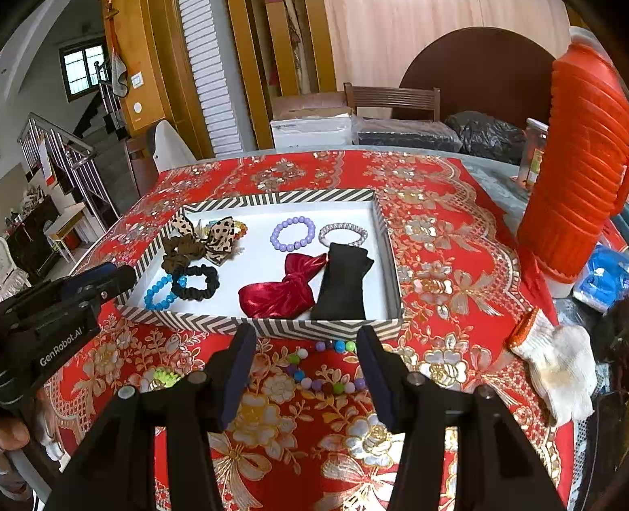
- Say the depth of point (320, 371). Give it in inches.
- 7.9 inches.
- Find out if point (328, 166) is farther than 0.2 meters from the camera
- Yes.
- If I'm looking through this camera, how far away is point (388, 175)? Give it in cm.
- 47.4 centimeters.
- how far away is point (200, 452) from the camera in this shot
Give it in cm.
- 4.1 centimeters.
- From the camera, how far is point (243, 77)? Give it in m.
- 0.913 meters.
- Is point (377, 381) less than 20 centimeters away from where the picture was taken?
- Yes.
